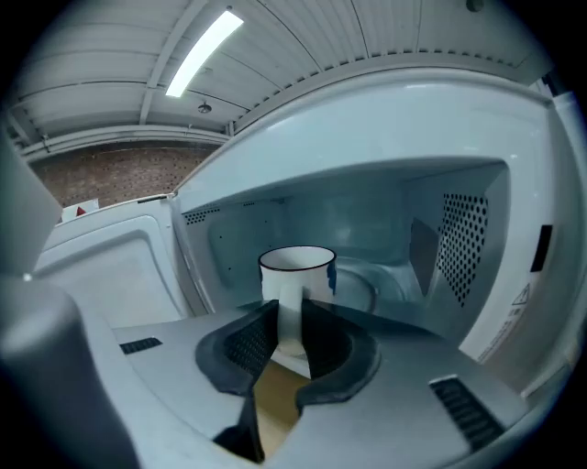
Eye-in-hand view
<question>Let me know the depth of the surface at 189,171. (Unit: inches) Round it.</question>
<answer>About 91 in.</answer>
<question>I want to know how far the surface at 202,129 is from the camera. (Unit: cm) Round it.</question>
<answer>About 236 cm.</answer>
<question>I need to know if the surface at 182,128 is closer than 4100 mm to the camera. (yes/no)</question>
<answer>Yes.</answer>
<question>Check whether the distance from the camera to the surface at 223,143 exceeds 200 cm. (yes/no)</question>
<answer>Yes.</answer>
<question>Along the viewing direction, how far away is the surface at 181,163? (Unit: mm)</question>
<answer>About 2147 mm.</answer>
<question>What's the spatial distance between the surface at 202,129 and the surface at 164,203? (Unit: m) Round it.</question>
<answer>About 3.65 m.</answer>
